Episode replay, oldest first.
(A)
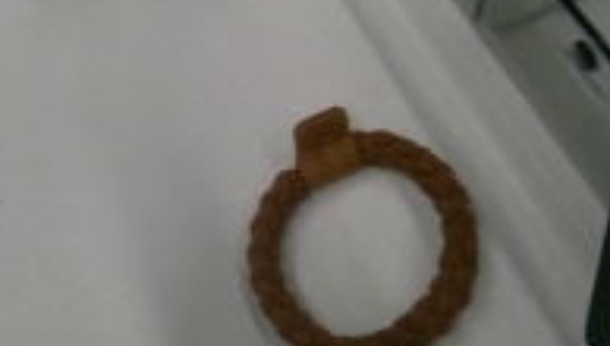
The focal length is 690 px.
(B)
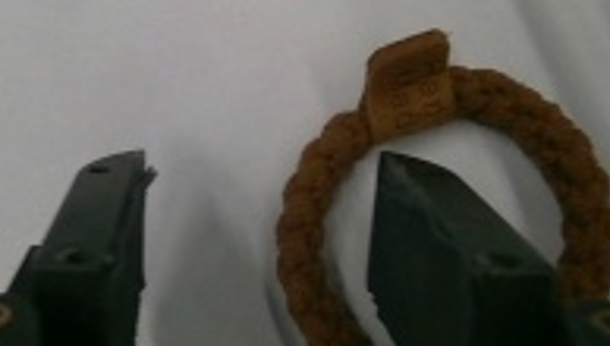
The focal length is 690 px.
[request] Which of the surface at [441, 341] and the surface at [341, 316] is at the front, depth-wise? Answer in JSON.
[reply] {"result": "surface at [441, 341]"}
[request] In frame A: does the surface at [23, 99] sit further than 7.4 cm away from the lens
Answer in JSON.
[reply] {"result": true}
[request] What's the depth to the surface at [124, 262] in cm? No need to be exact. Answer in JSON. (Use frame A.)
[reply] {"result_cm": 16}
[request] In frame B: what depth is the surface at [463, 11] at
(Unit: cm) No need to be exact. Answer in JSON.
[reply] {"result_cm": 12}
